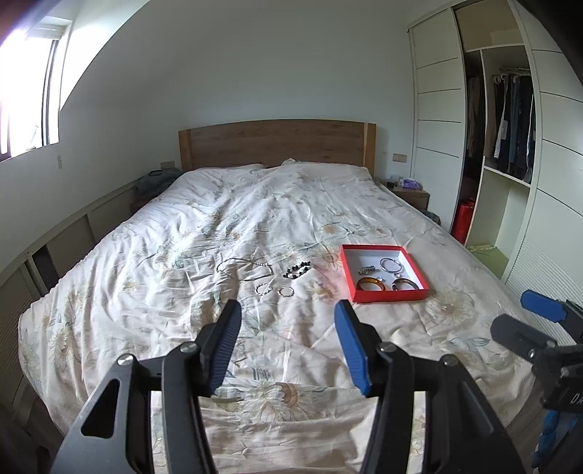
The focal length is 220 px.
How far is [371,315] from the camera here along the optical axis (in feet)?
1.524

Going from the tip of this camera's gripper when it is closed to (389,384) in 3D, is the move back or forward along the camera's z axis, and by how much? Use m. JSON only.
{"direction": "back", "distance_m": 0.073}

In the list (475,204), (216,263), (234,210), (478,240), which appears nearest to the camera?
(216,263)

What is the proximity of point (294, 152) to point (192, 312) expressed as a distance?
180.7 cm

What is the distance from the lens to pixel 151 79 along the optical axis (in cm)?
145.4

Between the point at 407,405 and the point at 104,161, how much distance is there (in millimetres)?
2051

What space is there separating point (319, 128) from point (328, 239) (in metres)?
1.500

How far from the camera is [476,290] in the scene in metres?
0.465

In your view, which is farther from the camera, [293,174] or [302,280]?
[293,174]

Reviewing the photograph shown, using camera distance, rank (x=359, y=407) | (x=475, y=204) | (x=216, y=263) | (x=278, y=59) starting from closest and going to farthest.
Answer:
(x=359, y=407), (x=216, y=263), (x=475, y=204), (x=278, y=59)

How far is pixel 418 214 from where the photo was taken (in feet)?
3.229

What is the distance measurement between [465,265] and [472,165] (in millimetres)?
1352

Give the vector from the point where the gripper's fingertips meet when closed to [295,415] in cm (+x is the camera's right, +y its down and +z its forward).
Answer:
(1.0, 21.9, 13.3)

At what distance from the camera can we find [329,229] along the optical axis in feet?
2.766

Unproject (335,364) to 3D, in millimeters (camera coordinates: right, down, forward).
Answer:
(86, 219, 365)

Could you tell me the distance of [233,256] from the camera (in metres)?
0.646

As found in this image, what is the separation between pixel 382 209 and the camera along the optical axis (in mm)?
1068

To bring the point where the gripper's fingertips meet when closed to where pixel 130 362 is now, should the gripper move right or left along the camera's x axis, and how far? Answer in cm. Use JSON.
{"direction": "left", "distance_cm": 6.0}

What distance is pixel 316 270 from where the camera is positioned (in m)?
0.605

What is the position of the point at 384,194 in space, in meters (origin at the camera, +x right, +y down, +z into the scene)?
(0.627, -0.336, 1.348)

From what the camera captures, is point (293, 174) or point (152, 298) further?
point (293, 174)

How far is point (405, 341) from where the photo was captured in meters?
0.382

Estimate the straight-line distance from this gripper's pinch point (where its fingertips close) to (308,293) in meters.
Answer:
0.418

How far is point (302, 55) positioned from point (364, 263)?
2.040 meters

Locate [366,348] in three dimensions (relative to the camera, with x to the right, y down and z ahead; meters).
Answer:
(0.031, 0.041, 0.078)

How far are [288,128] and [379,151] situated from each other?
947 mm

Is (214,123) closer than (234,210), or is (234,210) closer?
(234,210)
